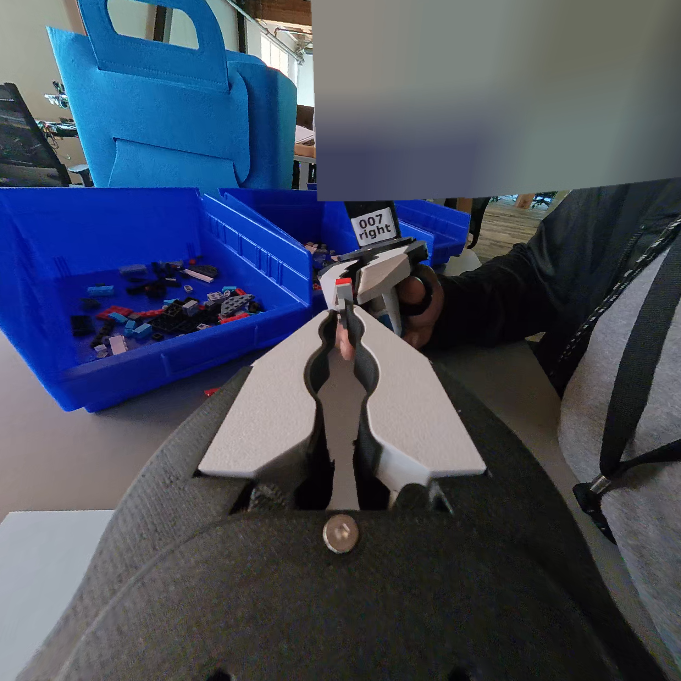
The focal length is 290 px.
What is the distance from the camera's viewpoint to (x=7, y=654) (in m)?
0.122

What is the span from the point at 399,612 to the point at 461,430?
4.2cm

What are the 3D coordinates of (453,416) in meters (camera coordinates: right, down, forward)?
(0.031, 0.020, 0.077)

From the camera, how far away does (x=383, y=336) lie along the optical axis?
10.9 cm

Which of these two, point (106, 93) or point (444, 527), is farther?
point (106, 93)

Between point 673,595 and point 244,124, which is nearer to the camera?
point 673,595

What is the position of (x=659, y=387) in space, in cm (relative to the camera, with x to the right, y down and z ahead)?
(19.3, 2.8, 17.3)

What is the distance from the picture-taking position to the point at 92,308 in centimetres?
32.1

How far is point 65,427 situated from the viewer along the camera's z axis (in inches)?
8.23

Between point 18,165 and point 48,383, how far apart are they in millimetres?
2583

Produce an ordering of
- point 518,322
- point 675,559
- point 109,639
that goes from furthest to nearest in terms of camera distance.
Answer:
point 518,322, point 675,559, point 109,639

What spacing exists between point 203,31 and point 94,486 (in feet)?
1.743

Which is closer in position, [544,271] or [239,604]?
[239,604]

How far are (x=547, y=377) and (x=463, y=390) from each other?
12.96 inches

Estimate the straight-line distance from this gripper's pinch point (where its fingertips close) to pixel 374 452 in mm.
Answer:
93

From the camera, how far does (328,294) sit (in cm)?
18.3

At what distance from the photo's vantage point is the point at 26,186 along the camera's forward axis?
179.8 centimetres

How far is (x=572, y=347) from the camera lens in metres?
0.282

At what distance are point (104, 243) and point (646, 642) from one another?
23.74 inches

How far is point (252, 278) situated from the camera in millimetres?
360

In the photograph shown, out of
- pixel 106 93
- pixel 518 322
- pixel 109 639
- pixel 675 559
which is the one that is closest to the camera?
pixel 109 639

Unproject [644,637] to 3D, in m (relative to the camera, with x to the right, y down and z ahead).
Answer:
(0.167, 0.164, 0.157)

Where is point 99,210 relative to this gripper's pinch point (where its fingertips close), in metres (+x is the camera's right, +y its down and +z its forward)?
(-0.304, -0.147, 0.207)

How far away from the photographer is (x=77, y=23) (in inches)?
133.21

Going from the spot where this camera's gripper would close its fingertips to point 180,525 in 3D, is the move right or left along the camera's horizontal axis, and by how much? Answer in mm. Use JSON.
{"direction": "left", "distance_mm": 31}

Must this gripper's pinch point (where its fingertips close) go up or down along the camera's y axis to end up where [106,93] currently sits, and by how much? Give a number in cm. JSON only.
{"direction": "up", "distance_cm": 34.6}

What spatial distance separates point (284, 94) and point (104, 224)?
0.352 metres
